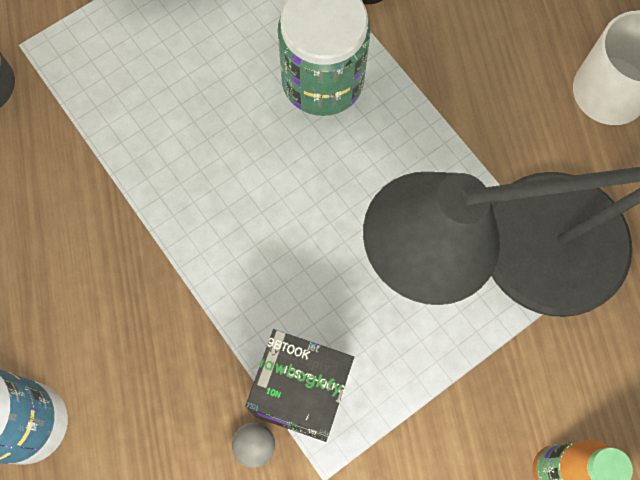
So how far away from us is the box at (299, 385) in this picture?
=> 0.64 m.
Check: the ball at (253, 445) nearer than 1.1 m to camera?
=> Yes.
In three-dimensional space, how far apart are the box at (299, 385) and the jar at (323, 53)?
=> 0.30 m.
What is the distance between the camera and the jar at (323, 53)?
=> 0.73 m.
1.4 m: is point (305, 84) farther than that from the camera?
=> No.
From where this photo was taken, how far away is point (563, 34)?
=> 0.88 m.
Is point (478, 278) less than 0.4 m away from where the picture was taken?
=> No.
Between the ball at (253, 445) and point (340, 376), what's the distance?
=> 0.13 m.
